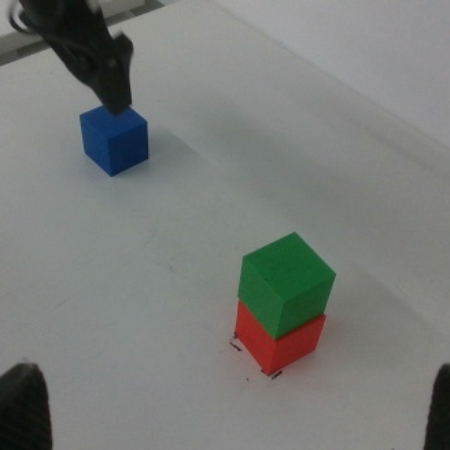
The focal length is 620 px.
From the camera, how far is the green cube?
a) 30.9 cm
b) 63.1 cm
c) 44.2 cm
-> c) 44.2 cm
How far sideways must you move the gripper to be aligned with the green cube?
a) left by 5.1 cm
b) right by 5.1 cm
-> b) right by 5.1 cm
